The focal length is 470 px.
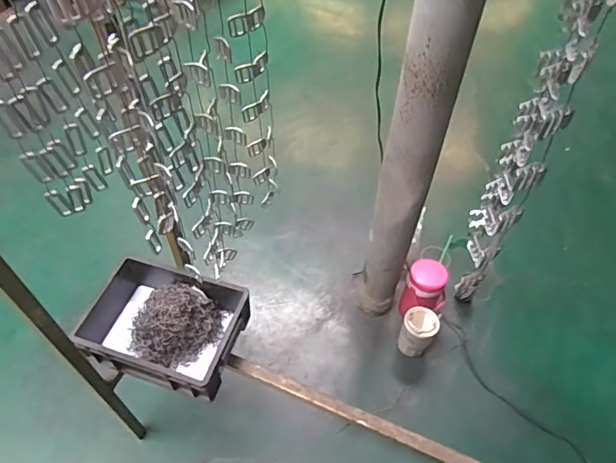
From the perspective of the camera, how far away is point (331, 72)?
2600 mm

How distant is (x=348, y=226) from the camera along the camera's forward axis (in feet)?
5.857

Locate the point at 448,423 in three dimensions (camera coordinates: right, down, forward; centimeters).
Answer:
(40.6, 55.9, 138.9)

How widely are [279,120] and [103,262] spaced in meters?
1.243

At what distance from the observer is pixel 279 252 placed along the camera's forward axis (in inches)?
69.64

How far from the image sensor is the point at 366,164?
1942 mm

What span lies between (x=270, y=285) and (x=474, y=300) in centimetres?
70.8

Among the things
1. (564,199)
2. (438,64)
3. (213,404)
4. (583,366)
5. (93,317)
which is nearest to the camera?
(438,64)

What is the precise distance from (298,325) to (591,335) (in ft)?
3.141

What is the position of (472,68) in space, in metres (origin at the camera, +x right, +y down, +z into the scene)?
(0.819, -0.816, 2.415)

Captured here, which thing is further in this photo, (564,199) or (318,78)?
(318,78)

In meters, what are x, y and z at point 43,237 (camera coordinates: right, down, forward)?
(-1.072, 0.026, 1.834)

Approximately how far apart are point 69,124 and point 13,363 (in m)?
1.161

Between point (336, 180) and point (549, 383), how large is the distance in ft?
3.408

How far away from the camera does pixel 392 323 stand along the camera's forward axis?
5.110 feet

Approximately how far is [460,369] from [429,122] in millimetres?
847

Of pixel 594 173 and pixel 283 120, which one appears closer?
pixel 594 173

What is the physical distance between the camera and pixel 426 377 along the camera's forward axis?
1.458 m

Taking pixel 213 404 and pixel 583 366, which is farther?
pixel 583 366

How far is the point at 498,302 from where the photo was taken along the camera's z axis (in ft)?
5.306

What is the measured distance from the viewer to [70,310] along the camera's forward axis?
1.635 meters

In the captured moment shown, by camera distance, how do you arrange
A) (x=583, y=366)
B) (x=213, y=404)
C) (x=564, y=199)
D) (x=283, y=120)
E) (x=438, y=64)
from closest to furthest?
(x=438, y=64) < (x=213, y=404) < (x=583, y=366) < (x=564, y=199) < (x=283, y=120)

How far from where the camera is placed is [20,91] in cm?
50.6
